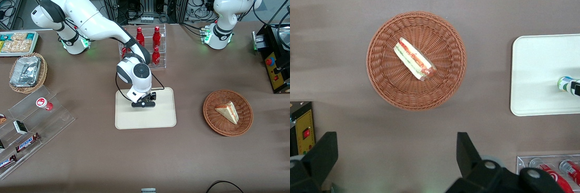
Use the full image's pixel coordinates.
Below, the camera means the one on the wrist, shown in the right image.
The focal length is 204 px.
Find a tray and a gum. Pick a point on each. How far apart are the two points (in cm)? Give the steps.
Tray: at (538, 72), depth ~ 64.7 cm
Gum: at (564, 83), depth ~ 62.6 cm
Offset in the image plane ~ 7.6 cm
Depth offset = 64.7 - 62.6 = 2.1 cm
Total distance = sqrt(offset in the image plane**2 + depth offset**2) = sqrt(7.6**2 + 2.1**2) = 7.9 cm
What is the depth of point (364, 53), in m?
0.63
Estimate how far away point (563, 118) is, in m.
0.68
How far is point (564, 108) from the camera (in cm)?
66.9
